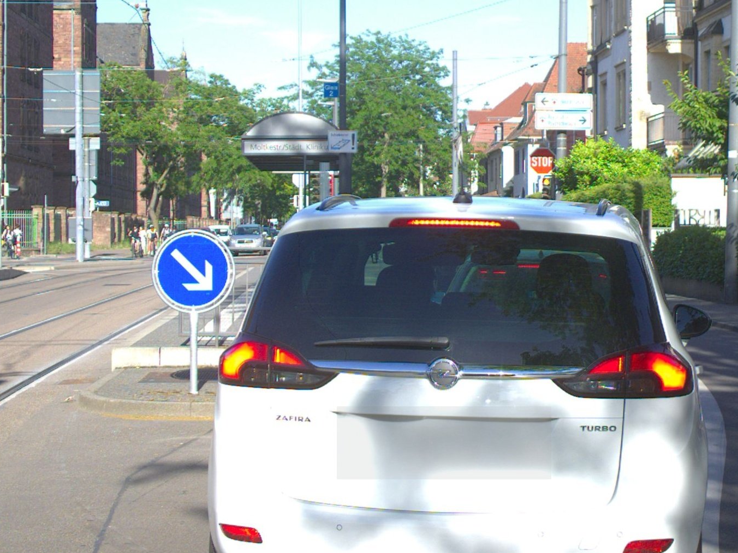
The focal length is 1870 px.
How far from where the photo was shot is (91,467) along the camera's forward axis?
1172cm

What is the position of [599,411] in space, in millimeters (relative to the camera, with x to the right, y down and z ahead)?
(768, 447, 6212)

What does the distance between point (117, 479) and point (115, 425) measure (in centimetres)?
313

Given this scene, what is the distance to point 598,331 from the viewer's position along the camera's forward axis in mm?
6261

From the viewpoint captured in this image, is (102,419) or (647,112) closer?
(102,419)

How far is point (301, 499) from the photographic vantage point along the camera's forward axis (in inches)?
251

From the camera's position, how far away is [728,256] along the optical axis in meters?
36.4

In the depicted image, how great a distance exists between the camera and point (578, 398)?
20.4 ft

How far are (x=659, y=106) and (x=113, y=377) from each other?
50317 mm

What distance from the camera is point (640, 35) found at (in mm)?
68156

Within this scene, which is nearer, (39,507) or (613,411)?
(613,411)

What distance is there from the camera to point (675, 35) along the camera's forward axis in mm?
64783

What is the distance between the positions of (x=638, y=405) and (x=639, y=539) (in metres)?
0.44

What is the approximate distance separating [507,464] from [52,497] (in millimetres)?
4890

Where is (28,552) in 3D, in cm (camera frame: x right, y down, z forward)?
(-158, 128, 875)

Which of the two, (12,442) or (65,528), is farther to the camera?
(12,442)

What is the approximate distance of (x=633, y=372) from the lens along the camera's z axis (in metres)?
6.22

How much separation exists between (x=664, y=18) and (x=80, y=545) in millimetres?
59559

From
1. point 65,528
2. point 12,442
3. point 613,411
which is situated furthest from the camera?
point 12,442

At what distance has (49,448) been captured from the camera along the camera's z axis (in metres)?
12.8

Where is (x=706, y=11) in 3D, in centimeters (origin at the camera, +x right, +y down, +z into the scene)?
(1192, -931, 6557)

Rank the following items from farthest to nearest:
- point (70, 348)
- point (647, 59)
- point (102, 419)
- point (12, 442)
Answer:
1. point (647, 59)
2. point (70, 348)
3. point (102, 419)
4. point (12, 442)

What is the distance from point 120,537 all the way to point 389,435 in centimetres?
307
